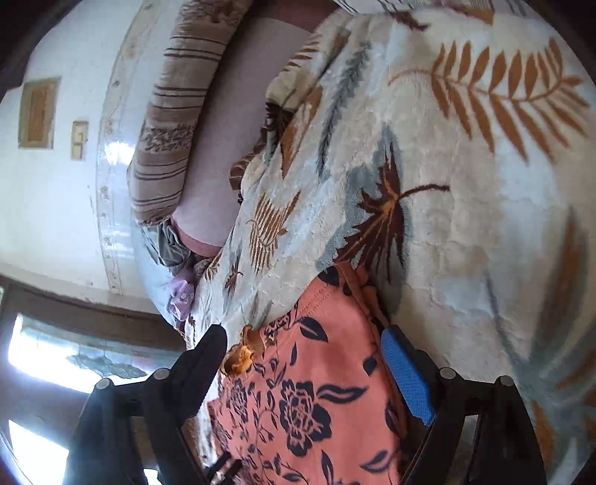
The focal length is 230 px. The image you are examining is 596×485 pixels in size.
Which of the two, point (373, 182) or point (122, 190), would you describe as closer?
point (373, 182)

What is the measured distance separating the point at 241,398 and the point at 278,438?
0.12 meters

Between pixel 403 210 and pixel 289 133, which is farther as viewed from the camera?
pixel 289 133

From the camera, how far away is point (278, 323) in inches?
9.74

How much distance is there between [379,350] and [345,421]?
5.7 cm

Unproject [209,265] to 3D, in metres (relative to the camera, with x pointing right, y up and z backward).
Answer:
(-0.288, -0.010, -0.676)

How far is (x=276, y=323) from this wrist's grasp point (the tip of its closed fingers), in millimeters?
130

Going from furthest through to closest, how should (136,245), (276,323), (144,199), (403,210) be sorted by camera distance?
1. (136,245)
2. (144,199)
3. (276,323)
4. (403,210)

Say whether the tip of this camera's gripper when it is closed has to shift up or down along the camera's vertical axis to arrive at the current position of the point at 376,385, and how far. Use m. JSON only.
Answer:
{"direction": "down", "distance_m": 0.035}

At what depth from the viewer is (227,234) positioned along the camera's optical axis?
0.63 meters

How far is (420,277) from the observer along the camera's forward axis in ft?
0.43

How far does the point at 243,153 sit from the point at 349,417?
0.51 meters

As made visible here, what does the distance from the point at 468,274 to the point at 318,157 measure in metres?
0.23

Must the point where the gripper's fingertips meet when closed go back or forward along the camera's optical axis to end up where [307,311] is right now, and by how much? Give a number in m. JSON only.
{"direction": "forward", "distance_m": 0.054}

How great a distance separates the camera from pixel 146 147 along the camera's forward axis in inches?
13.73

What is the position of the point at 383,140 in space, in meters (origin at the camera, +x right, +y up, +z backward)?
(0.069, 0.104, -0.166)

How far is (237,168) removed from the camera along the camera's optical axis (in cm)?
46.2

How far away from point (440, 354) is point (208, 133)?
1.835 ft

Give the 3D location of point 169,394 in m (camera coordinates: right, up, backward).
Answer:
(-0.047, -0.047, -0.062)

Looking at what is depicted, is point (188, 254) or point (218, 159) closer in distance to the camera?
point (218, 159)

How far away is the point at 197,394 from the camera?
74 millimetres

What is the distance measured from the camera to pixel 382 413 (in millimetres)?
105

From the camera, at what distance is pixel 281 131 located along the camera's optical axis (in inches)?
14.72

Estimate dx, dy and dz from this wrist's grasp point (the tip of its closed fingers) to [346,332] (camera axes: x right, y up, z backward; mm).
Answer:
(28, -10, -17)

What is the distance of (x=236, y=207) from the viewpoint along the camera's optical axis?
57.0cm

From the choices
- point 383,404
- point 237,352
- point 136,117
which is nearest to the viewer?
point 383,404

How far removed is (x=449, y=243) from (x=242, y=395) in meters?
0.31
